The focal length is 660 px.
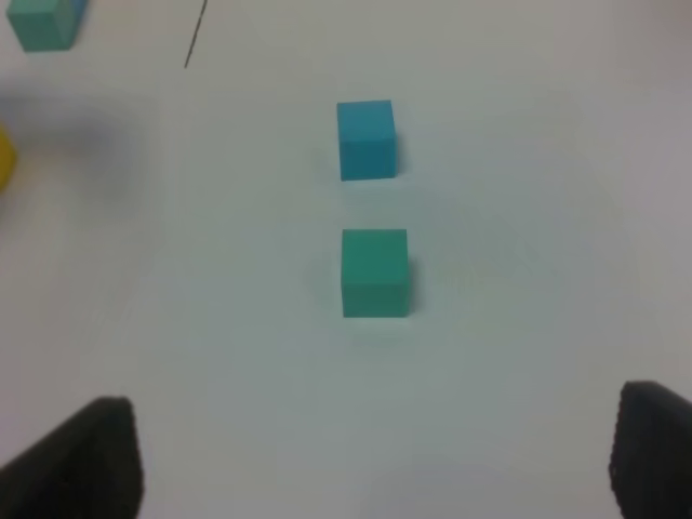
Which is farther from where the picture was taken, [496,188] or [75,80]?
[75,80]

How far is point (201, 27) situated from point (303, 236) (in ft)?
0.885

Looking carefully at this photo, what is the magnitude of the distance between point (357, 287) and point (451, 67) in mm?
270

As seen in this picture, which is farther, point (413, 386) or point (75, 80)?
point (75, 80)

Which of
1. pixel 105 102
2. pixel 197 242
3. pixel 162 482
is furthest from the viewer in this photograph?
pixel 105 102

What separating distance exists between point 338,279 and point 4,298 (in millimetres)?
212

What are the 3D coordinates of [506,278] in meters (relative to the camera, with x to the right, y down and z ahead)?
(0.103, 0.012, 0.431)

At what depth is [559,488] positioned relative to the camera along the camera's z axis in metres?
0.347

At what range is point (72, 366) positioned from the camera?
15.44 inches

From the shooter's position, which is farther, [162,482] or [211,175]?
[211,175]

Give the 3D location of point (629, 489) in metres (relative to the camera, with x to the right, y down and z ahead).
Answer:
(0.048, 0.039, 0.114)

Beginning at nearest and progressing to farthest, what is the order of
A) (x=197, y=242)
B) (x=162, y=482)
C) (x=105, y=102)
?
(x=162, y=482) → (x=197, y=242) → (x=105, y=102)

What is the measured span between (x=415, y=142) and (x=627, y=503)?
1.374 ft

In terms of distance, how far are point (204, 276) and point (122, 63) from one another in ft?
0.827

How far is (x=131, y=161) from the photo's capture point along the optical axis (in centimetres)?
50.0

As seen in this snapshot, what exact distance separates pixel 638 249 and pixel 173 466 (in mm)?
324

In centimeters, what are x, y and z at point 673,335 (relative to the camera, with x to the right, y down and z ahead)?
(19.7, 4.6, 40.3)

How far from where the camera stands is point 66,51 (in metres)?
0.586

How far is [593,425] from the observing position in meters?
0.368

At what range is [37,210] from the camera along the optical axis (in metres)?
0.471

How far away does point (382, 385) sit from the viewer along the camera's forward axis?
0.384 metres

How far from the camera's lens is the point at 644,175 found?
48.8cm

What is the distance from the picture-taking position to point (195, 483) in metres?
0.349
